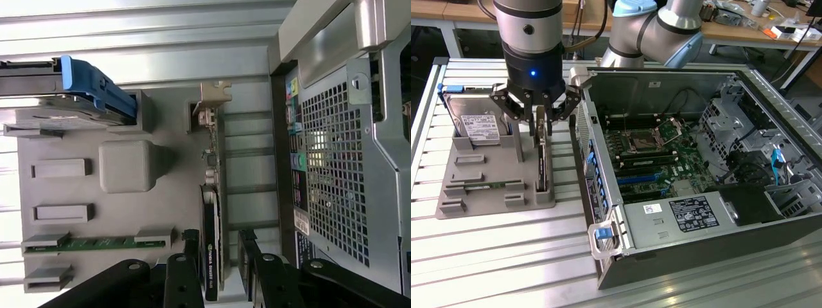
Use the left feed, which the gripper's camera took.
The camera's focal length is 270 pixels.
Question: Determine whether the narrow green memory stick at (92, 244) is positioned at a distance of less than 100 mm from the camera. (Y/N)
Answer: N.

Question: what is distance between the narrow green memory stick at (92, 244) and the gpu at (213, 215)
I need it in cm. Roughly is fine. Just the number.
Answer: 14

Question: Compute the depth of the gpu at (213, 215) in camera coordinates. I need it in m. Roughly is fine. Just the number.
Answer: 0.21

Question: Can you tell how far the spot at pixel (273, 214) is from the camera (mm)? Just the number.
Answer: 297

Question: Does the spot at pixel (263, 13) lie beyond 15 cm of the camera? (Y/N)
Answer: Y.

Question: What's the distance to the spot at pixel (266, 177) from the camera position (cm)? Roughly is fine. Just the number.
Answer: 30

